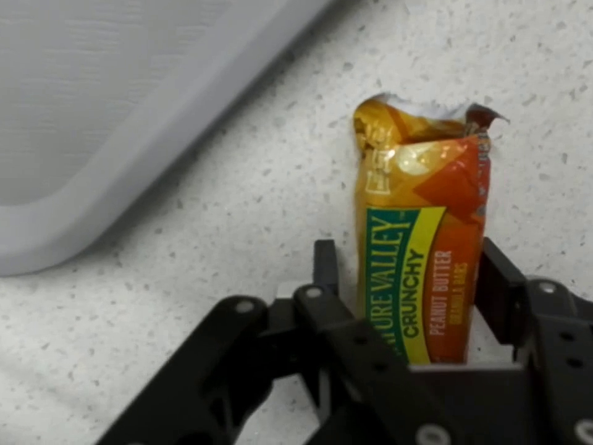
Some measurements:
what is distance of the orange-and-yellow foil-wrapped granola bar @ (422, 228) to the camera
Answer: Approximately 13.9 cm.
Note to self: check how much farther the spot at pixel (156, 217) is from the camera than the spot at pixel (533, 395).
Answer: Approximately 8.5 cm.
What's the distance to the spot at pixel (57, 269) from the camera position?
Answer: Approximately 17.9 cm.
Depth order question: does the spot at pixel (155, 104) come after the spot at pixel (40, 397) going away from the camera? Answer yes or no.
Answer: No.
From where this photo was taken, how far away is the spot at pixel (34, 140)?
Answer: Approximately 15.5 cm.
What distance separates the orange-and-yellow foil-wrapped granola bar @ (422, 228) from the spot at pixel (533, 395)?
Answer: Approximately 6.3 cm.
